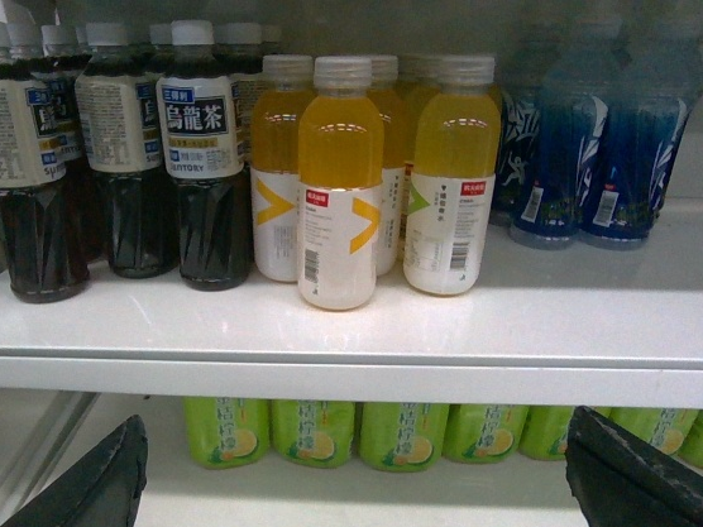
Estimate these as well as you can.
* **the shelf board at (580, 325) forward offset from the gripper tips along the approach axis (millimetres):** 269
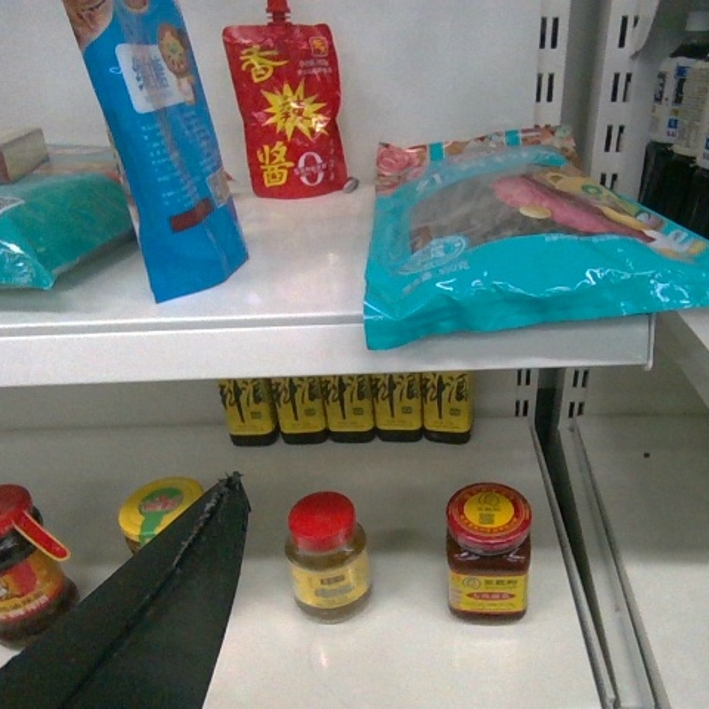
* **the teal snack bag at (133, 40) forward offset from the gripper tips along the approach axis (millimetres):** 291
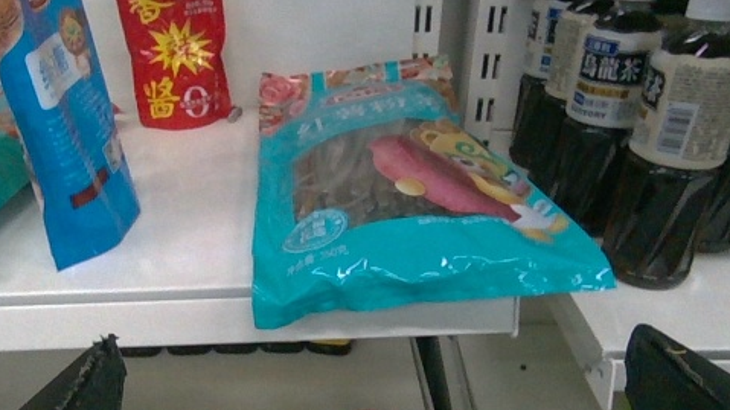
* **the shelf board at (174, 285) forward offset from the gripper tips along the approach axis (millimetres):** 235
